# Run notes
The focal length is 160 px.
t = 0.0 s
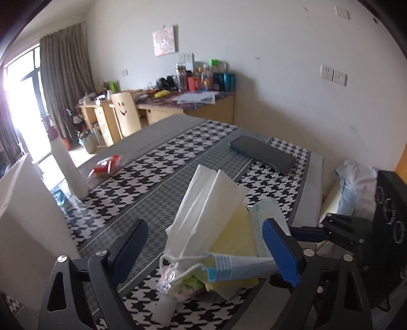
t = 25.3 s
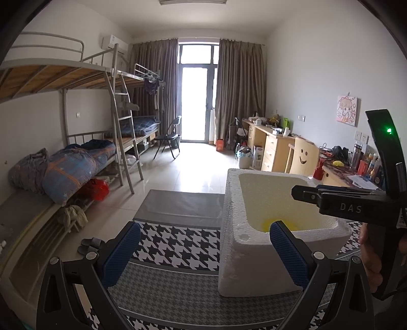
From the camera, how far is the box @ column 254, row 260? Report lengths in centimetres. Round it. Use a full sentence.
The depth at the box @ column 254, row 260 is 15 cm.

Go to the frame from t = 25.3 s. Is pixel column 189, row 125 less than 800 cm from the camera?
yes

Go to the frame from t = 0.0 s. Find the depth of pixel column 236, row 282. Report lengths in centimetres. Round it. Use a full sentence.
The camera sees pixel column 236, row 282 at a depth of 13 cm.

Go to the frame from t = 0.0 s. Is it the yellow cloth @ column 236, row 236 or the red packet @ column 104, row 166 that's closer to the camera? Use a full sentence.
Of the yellow cloth @ column 236, row 236 and the red packet @ column 104, row 166, the shallower in depth is the yellow cloth.

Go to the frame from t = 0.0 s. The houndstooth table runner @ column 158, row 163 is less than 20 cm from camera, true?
no

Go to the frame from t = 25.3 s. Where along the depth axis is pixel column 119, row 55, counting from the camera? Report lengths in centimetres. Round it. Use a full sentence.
The range from the camera to pixel column 119, row 55 is 232 cm.

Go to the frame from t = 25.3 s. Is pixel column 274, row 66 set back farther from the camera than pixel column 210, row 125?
no

